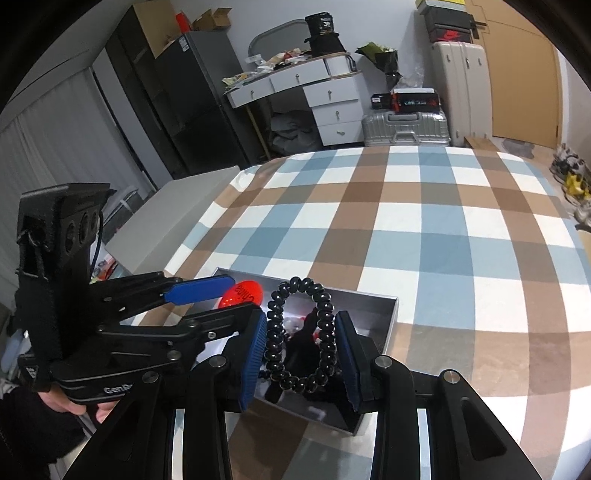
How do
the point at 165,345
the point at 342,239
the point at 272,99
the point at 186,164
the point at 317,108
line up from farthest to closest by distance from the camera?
the point at 186,164, the point at 272,99, the point at 317,108, the point at 342,239, the point at 165,345

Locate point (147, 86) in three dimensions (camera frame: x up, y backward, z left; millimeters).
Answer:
(1579, -1598, 1489)

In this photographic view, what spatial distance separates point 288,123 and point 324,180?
58.55 inches

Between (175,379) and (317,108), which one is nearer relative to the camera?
(175,379)

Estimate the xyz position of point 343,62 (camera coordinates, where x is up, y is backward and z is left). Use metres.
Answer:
(1.098, -1.092, -0.281)

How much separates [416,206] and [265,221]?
0.24m

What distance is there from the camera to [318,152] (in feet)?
1.81

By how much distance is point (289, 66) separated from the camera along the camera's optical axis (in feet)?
3.87

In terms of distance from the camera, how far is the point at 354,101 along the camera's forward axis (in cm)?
121.6

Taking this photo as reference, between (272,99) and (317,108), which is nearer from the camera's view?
(317,108)

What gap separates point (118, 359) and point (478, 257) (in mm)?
320

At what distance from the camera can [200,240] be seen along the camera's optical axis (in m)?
0.42

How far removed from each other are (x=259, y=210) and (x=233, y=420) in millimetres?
343

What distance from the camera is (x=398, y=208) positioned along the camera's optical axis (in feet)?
1.00

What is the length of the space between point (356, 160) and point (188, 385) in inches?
18.70

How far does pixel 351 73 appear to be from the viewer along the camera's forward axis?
1139 mm

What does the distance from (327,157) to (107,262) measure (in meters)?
1.01

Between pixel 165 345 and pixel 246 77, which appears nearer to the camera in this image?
pixel 165 345

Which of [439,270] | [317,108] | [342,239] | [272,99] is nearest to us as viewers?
[439,270]

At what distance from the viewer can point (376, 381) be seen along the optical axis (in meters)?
0.07

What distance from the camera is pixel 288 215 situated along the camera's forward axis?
1.246 feet

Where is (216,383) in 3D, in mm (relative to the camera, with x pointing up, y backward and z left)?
(-48, -64, 27)

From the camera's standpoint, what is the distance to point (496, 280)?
0.17m
